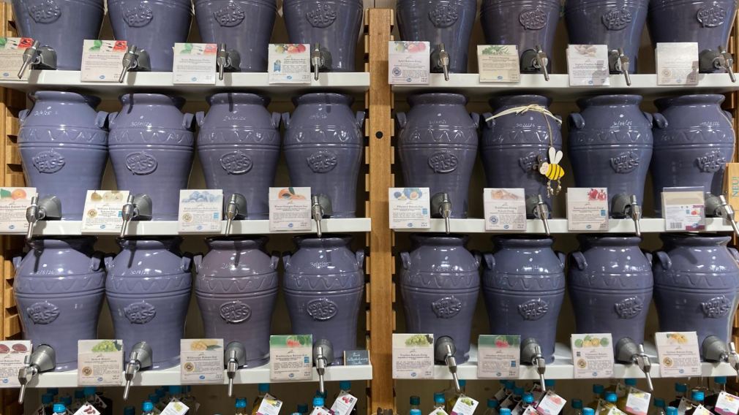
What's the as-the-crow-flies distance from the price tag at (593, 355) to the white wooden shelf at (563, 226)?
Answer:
0.30 m.
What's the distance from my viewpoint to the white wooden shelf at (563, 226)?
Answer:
1.33 m.
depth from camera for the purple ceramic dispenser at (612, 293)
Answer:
1.32 m.
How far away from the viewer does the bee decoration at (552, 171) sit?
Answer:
1.31 m.
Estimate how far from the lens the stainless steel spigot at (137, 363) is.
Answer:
1.25 m.
